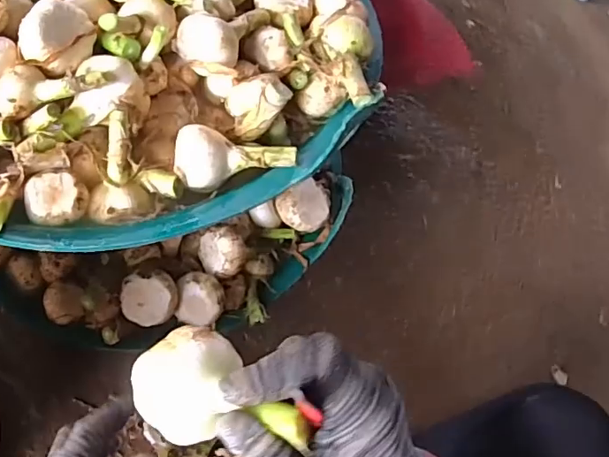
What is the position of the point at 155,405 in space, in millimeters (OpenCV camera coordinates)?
(-78, 93, 269)

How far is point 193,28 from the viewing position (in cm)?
43.6

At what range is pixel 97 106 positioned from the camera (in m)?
0.409

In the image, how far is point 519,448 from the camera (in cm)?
38.0

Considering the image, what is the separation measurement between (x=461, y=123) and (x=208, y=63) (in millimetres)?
826

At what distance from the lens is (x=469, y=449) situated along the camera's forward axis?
406 millimetres

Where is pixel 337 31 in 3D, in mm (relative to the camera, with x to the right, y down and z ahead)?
(37, -187, 493)

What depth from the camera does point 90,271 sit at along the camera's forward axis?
540mm

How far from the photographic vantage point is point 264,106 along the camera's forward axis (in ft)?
1.427

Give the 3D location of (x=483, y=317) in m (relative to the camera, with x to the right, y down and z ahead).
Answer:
(0.329, 0.147, 0.941)

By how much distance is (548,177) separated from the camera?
1.190 meters

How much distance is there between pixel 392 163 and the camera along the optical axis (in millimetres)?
1002

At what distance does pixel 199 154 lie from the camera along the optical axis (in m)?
0.425
